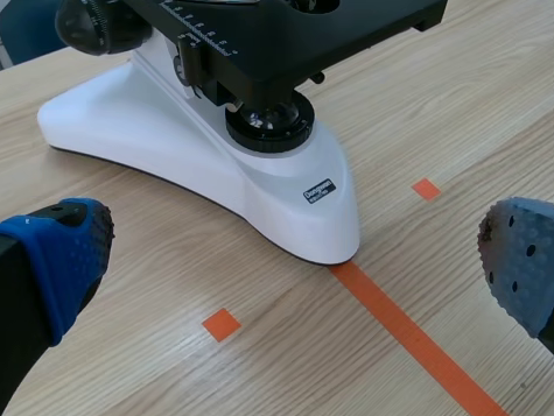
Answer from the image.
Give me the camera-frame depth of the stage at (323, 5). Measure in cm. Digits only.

26.4

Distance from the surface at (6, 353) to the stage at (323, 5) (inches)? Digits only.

9.7

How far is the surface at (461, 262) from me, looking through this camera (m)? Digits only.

0.361

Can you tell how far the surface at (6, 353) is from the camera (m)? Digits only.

0.077

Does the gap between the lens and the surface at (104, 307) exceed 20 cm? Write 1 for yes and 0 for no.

1

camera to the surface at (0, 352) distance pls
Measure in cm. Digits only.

7.6

